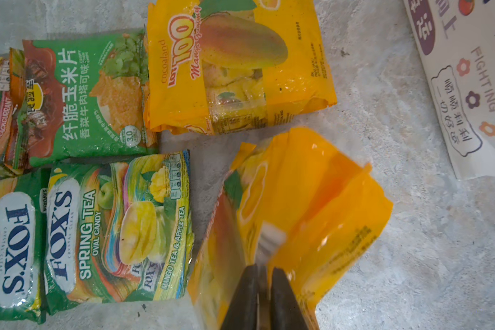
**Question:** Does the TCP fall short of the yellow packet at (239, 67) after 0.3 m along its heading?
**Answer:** no

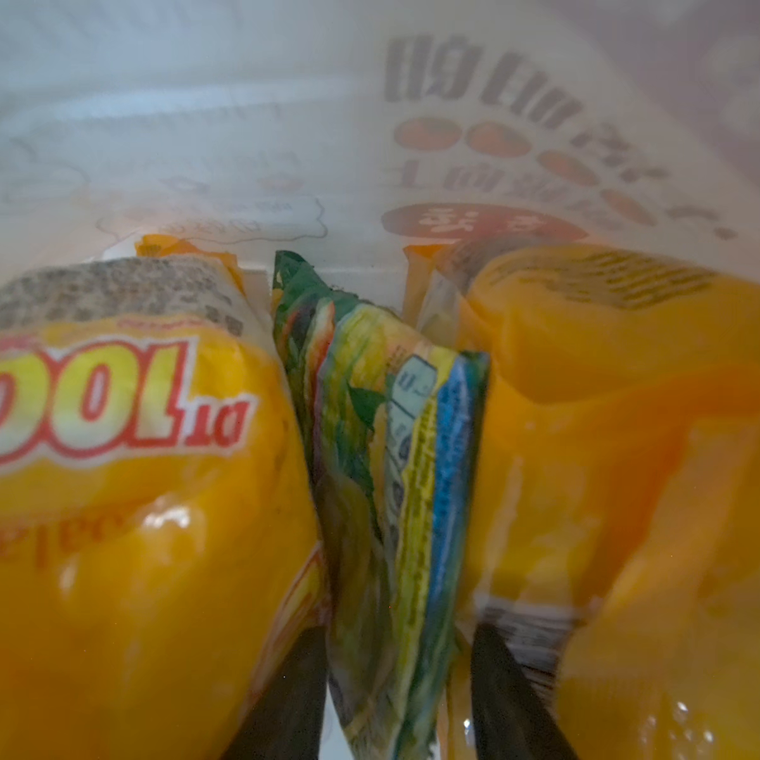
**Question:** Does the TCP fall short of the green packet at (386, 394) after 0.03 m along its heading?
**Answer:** no

